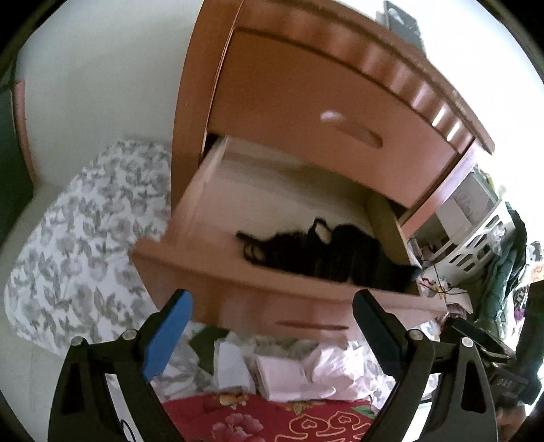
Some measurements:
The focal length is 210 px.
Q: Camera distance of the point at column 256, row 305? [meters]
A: 0.174 m
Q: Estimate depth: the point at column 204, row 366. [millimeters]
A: 282 mm
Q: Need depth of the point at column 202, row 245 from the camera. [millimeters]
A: 251 mm
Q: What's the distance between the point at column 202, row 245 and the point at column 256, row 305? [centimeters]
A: 11.6 cm
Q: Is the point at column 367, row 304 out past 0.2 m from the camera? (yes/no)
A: no
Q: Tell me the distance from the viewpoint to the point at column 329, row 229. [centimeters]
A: 35.3 cm
